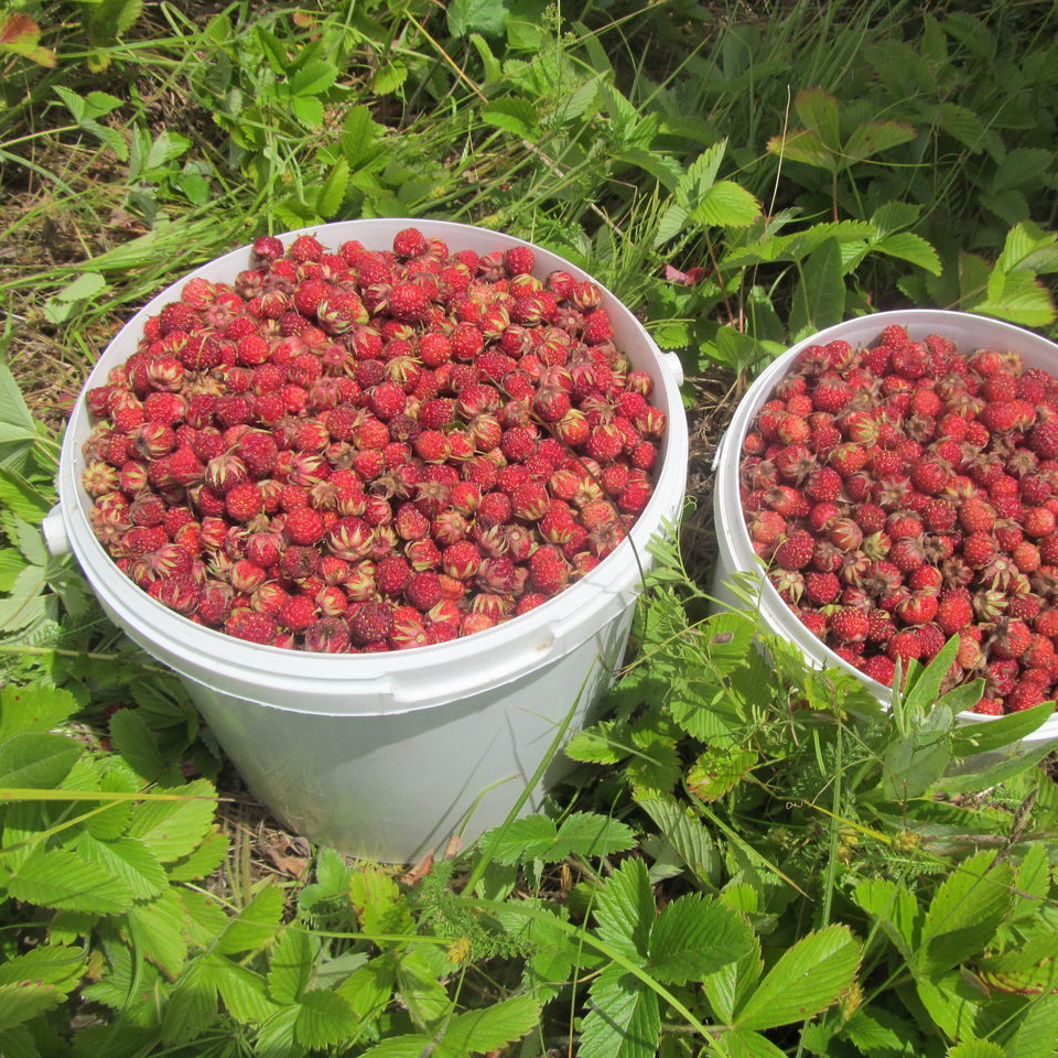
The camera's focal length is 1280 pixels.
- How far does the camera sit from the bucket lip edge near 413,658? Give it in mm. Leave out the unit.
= 380
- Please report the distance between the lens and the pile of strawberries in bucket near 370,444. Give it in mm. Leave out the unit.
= 423
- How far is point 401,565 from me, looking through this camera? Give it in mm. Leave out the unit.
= 407
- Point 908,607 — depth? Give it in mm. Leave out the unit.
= 432
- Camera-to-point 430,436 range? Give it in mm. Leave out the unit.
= 422
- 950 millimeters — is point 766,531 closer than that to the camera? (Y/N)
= Y
